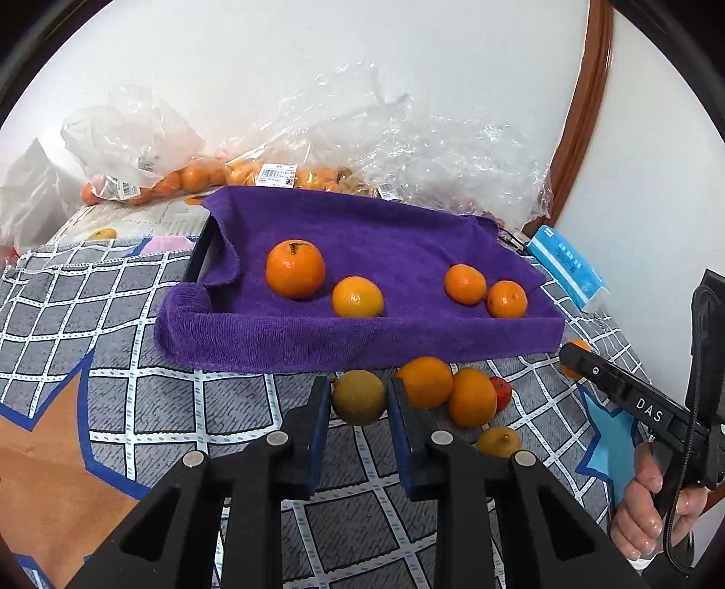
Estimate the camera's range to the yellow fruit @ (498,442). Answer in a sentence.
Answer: The camera sees the yellow fruit @ (498,442) at a depth of 12.9 centimetres.
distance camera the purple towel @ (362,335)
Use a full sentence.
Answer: The camera's distance to the purple towel @ (362,335) comes out to 15.2 centimetres.
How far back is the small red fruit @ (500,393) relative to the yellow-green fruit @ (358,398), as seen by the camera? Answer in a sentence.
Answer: The extra depth of the small red fruit @ (500,393) over the yellow-green fruit @ (358,398) is 5.2 centimetres.
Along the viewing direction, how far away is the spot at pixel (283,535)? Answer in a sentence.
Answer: The distance between the lens and the spot at pixel (283,535) is 8.8 centimetres.
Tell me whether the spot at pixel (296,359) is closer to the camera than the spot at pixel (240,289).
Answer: yep
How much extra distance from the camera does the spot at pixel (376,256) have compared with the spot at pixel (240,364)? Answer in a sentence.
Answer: The spot at pixel (376,256) is more remote from the camera than the spot at pixel (240,364) by 13.5 centimetres.
